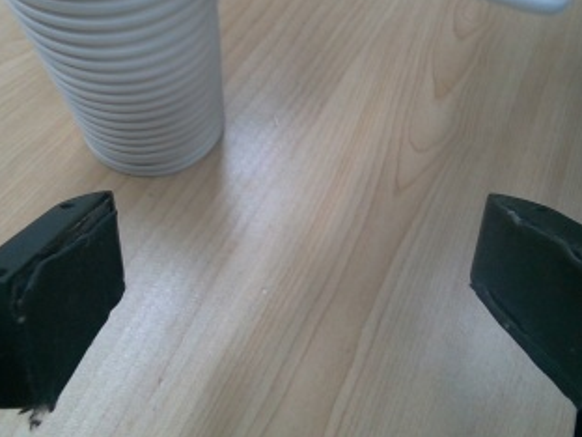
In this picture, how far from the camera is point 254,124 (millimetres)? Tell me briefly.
It's roughly 215 mm from the lens.
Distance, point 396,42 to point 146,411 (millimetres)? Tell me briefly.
My estimate is 243 mm.
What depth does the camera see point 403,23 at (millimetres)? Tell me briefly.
It's about 263 mm away.
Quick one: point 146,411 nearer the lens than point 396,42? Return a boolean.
True
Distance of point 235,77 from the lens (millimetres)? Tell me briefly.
That's 228 mm.
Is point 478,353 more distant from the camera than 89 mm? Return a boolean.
True
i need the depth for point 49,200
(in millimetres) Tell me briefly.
Looks like 183 mm.
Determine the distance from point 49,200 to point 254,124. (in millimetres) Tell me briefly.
It comes to 108 mm.
